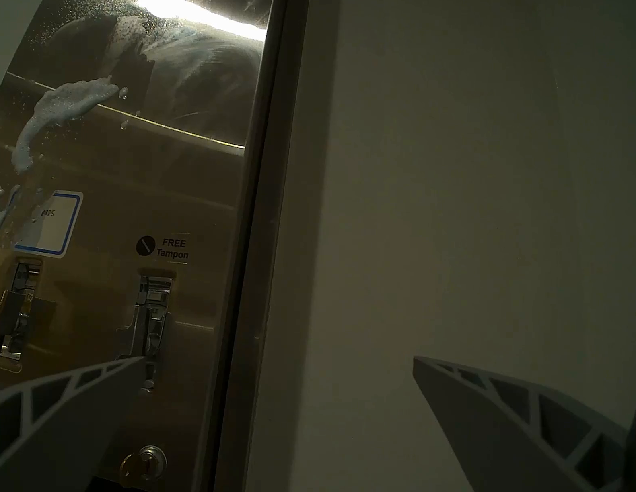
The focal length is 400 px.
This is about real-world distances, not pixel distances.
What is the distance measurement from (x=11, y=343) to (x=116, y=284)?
0.106m

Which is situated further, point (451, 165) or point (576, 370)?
point (451, 165)

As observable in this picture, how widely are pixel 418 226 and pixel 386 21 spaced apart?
0.755 ft

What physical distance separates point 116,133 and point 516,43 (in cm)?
39.6

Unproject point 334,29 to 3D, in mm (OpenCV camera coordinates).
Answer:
(20, -228, 404)

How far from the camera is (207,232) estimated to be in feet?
0.934

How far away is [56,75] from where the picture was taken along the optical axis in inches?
13.93

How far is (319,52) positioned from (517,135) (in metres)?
0.208

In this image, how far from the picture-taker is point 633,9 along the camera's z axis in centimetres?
38.6

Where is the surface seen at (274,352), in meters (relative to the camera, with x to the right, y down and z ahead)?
(-0.034, 0.086, 0.308)

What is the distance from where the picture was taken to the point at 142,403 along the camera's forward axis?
0.252 meters

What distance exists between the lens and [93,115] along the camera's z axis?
331 millimetres

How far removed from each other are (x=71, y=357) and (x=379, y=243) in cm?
25.9

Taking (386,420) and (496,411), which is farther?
(386,420)

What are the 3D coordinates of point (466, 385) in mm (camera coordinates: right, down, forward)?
(34, 31, 88)

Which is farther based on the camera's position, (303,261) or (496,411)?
(303,261)

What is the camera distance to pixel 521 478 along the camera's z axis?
0.069 meters

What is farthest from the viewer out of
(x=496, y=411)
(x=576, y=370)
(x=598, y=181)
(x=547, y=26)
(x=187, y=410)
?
(x=547, y=26)

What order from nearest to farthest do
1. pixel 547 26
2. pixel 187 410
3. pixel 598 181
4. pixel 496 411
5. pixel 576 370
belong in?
pixel 496 411 < pixel 187 410 < pixel 576 370 < pixel 598 181 < pixel 547 26

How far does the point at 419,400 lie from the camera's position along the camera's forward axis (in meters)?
0.289

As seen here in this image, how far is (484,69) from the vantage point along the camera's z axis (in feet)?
1.225

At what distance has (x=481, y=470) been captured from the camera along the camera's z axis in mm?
82

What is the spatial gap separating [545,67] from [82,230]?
0.452 metres
